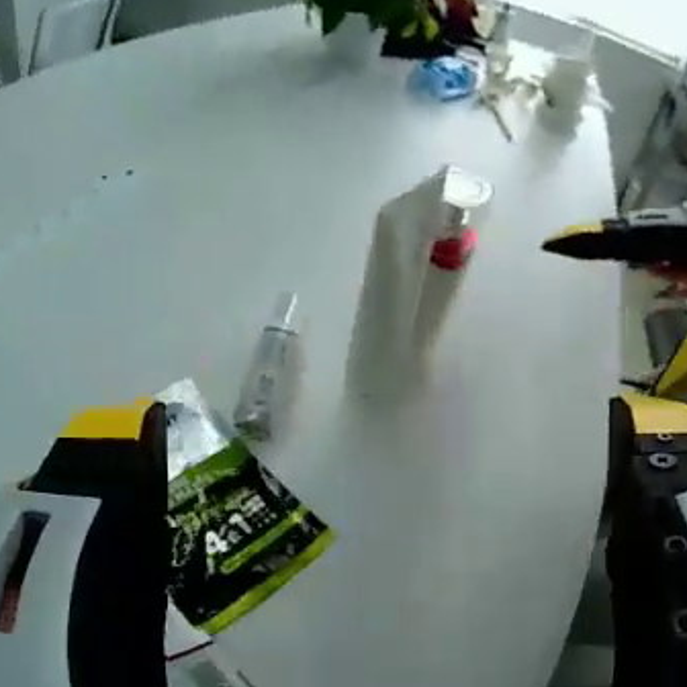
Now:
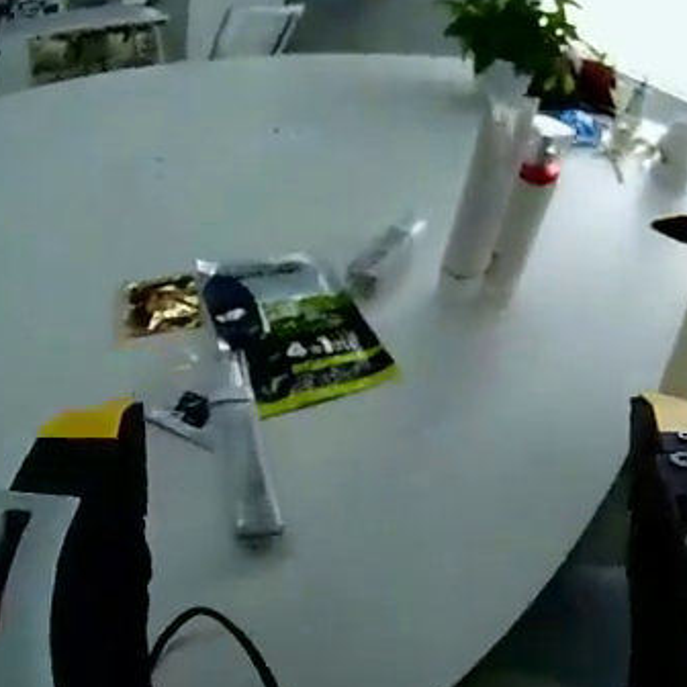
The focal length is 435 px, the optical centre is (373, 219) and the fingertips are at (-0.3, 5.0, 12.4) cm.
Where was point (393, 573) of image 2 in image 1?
out of view
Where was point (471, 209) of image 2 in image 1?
[374, 308]
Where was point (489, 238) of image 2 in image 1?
[400, 340]
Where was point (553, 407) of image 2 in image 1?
[510, 510]
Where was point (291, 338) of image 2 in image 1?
[203, 529]
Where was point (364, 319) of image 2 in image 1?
[272, 474]
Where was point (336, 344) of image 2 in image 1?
[253, 520]
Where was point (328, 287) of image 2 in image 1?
[217, 436]
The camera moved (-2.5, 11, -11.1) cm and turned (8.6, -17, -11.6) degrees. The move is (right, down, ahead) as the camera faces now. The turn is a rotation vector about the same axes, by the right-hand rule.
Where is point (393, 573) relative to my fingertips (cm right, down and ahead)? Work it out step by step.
In image 1: out of view, so can't triangulate
Depth ≈ 17.1 cm
Right of the camera ≈ 1.0 cm
Down from the camera ≈ 18.5 cm
From the fingertips = (right, down, depth) - fingertips = (1.0, 18.5, 17.1) - (-0.3, 5.0, 12.4) = (1.3, 13.5, 4.7) cm
If I closed now, would that point be between the fingertips? no
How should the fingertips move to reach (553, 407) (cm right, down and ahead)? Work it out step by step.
In image 1: (510, 510)
Lens distortion: too large to triangulate
Depth ≈ 28.4 cm
Right of the camera ≈ 13.4 cm
Down from the camera ≈ 14.1 cm
From the fingertips = (right, down, depth) - fingertips = (13.4, 14.1, 28.4) - (-0.3, 5.0, 12.4) = (13.7, 9.1, 16.0) cm
If I closed now, would that point be between the fingertips? no
